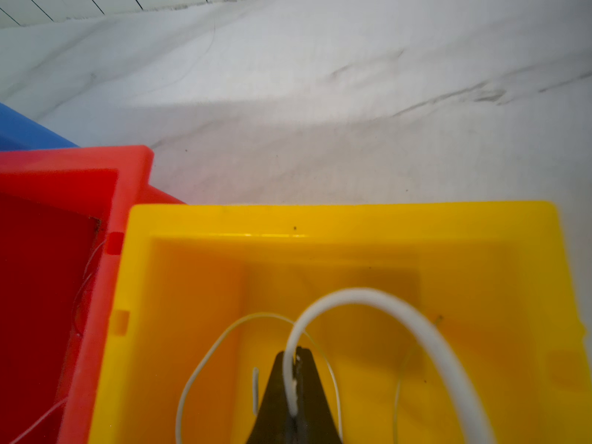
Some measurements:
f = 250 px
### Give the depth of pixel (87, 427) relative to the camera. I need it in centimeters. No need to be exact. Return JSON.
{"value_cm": 7}

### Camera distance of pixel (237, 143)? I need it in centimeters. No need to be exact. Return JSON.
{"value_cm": 18}

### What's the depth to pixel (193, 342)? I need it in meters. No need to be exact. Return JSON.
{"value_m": 0.10}

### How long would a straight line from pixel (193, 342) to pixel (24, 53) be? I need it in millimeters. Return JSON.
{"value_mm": 362}

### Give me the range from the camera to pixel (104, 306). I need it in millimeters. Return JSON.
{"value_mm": 78}

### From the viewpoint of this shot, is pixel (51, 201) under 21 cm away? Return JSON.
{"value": true}

